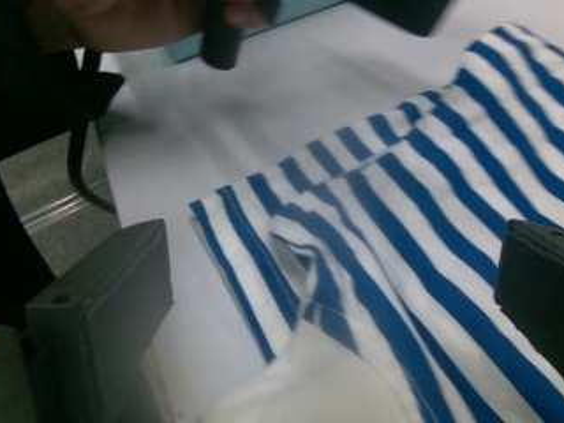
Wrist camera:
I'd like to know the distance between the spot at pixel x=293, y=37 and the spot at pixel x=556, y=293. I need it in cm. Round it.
28 cm
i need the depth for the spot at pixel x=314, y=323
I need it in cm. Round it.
14 cm
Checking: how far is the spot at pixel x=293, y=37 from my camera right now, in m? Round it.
0.30 m
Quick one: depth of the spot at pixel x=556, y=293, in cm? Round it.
7 cm
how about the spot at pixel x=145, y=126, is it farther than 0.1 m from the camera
yep
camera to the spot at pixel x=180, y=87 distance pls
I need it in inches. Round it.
11 in
